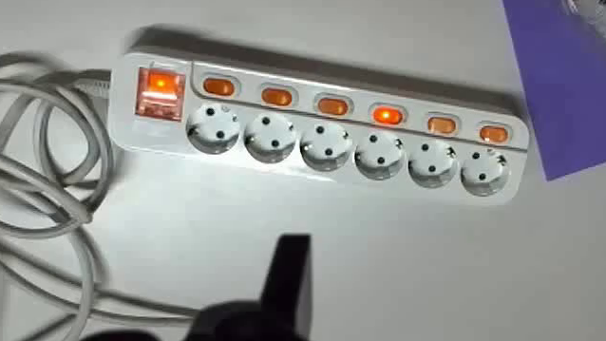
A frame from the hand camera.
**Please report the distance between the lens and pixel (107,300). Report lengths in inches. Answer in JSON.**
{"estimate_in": 23.8}

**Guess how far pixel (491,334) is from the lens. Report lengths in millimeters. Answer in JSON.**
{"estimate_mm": 622}

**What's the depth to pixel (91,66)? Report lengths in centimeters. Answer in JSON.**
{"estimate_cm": 54.6}

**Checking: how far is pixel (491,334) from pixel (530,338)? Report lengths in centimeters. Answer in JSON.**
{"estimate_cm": 3.8}

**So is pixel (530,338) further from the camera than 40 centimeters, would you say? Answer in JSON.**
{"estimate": true}

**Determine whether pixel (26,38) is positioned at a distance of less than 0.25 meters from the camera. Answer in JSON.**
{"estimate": false}

